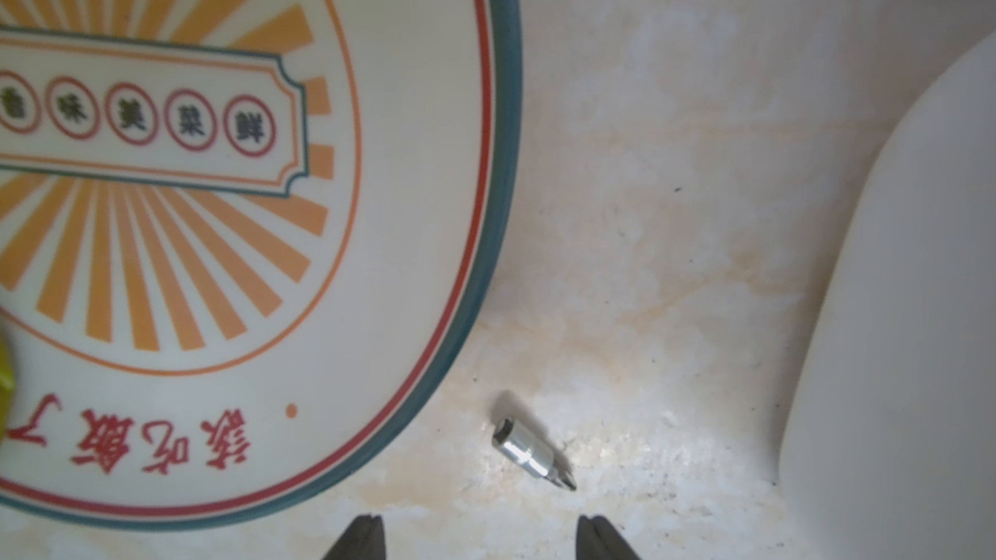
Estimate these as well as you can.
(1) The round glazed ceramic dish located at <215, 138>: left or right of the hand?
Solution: It's left for the round glazed ceramic dish located at <215, 138>.
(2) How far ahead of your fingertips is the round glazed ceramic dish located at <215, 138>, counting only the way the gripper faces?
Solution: Approximately 1.5 in.
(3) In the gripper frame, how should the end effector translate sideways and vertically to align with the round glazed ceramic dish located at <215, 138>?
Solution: The sideways and vertical offset from the gripper's axis to the round glazed ceramic dish located at <215, 138> is 2.4 in to the left and 3.1 in up.
